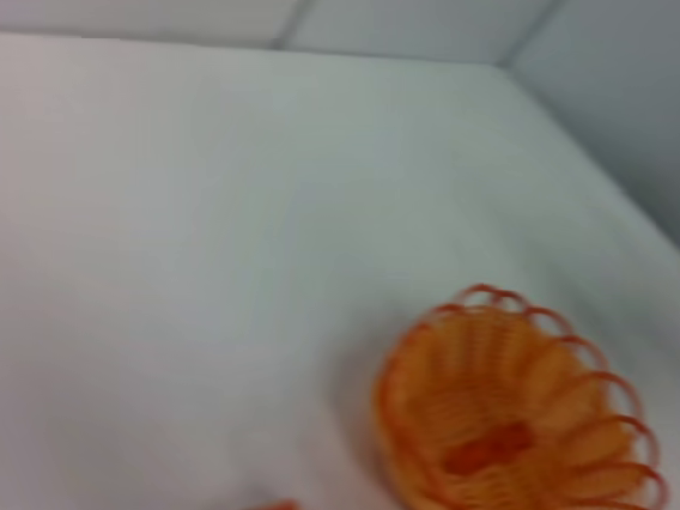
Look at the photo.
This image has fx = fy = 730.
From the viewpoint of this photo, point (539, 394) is 383 mm away.
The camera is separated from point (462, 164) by 585 mm.
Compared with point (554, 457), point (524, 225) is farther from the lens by 217 mm.
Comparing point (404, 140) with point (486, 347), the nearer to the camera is point (486, 347).
